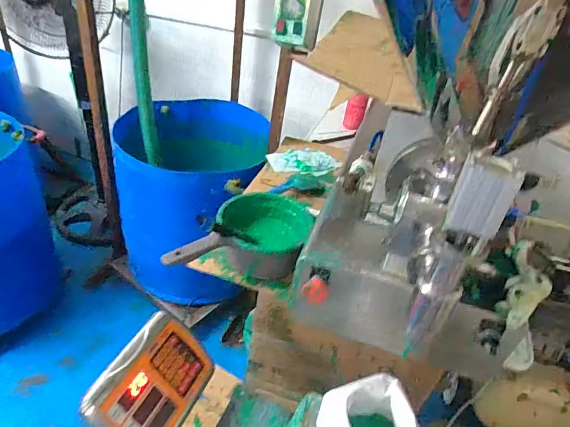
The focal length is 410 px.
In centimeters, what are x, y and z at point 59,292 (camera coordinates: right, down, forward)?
(-91.8, 31.8, 154.2)

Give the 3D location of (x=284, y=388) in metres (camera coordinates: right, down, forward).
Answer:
(-0.007, 0.487, 1.095)

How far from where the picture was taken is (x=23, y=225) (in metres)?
1.41

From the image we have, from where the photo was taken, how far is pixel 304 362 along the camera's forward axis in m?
1.02

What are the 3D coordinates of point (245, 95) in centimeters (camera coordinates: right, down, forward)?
(-17.3, -46.9, 171.6)

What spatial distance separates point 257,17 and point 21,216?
1.13 metres

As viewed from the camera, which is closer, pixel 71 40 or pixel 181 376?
pixel 181 376

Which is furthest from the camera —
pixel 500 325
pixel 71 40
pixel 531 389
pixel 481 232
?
pixel 71 40

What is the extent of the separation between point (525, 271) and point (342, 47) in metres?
0.57

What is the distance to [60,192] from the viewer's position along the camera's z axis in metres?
2.35

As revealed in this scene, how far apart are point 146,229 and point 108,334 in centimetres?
53.2

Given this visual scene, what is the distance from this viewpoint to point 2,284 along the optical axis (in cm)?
138.6

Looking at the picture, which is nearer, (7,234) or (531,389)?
(531,389)

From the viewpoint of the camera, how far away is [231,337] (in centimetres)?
154.8

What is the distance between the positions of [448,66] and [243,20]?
128.6cm

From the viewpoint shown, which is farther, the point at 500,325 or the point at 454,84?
the point at 500,325

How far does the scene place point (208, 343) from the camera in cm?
152.3

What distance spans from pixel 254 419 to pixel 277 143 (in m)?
0.78

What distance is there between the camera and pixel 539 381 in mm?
1196

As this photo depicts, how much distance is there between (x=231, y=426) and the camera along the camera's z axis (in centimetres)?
75.9

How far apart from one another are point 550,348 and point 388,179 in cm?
87.5

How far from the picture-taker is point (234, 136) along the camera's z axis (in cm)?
168.0

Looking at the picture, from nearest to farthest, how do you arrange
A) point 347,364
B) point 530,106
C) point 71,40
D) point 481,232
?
point 481,232 < point 530,106 < point 347,364 < point 71,40
